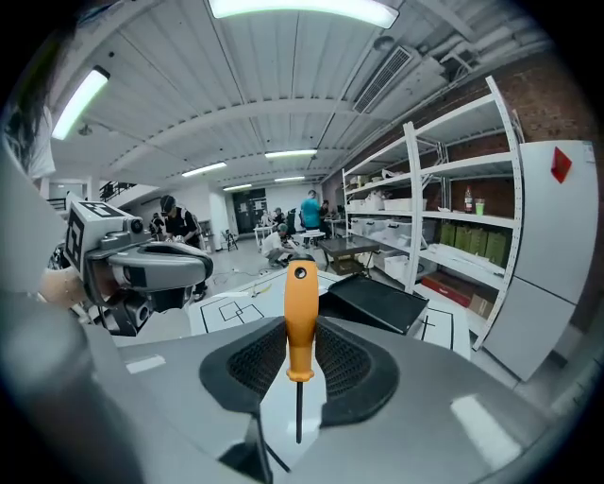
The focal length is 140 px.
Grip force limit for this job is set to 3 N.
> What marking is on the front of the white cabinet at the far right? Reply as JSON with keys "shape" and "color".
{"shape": "diamond", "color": "red"}
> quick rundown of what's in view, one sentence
A hand tool held in gripper fingers, a black tray, white shelving with bins and bottles, a tall white cabinet, a table, several people and ceiling lights.
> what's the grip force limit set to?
3 N
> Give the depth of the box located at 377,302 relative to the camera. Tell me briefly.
The depth of the box located at 377,302 is 33cm.
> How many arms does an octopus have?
An octopus has eight arms.
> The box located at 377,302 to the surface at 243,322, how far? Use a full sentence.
A straight line from the box located at 377,302 to the surface at 243,322 would be 40cm long.
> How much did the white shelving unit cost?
Can't tell from the photo.
